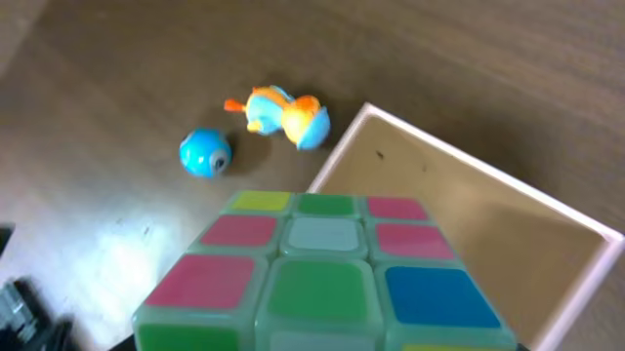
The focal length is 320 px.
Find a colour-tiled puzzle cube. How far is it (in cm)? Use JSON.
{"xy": [315, 272], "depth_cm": 6.2}
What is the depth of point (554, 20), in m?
0.318
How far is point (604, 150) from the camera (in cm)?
28.4
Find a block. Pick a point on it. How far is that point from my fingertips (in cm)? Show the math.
Where the fingertips would meet: pixel (309, 290), depth ≈ 9.5 cm
Block: pixel (319, 315), depth ≈ 5.2 cm
Ahead = object depth - fingertip depth = 5.2 - 9.5 = -4.3 cm
Right of the fingertips ≈ 0.2 cm
Down from the fingertips ≈ -1.2 cm
Total distance = √(ahead² + right² + down²) = √((-4.3)² + 0.2² + (-1.2)²) = 4.5 cm
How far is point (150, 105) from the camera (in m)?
0.480
